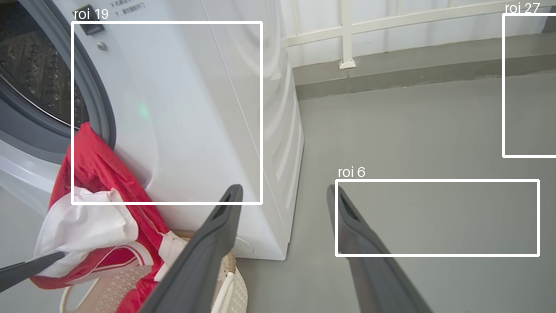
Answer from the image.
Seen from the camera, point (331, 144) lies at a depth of 29 inches.
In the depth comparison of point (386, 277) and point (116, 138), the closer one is point (386, 277).
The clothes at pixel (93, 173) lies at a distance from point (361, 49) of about 48 inches.
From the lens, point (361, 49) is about 43 inches away.
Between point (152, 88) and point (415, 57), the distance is 45 inches.
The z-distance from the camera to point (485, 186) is 19 inches.
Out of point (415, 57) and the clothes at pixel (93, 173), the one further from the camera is point (415, 57).
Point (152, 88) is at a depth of 8 inches.
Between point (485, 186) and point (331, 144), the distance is 16 inches.
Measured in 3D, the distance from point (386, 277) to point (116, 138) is 14 inches.
